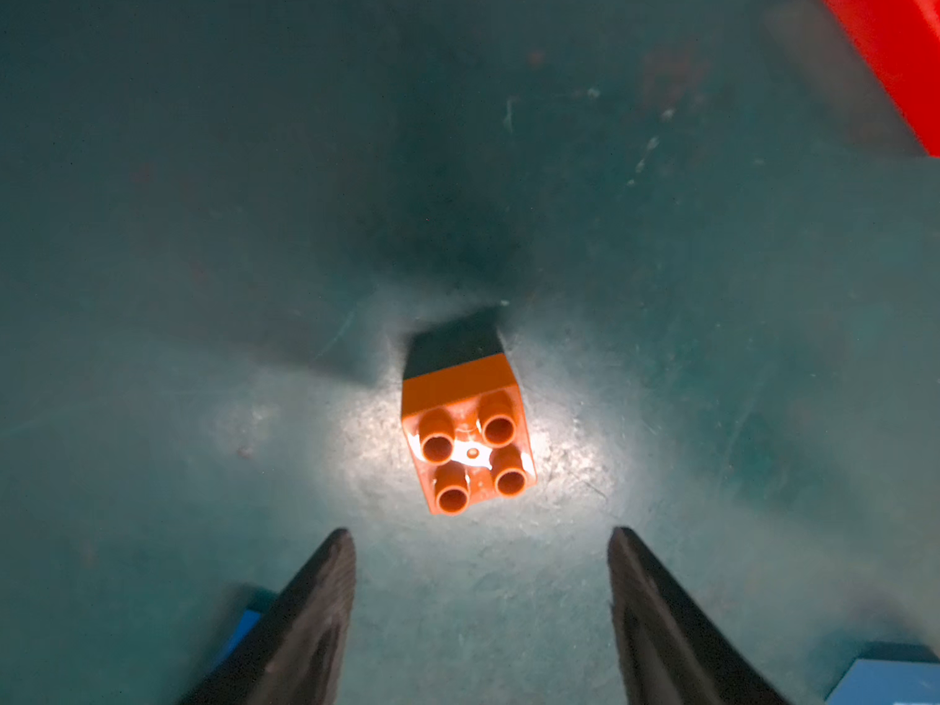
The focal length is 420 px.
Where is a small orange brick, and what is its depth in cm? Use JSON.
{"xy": [469, 438], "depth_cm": 10.8}
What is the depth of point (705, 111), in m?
0.11
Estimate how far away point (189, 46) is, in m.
0.09
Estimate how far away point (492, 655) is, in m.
0.16
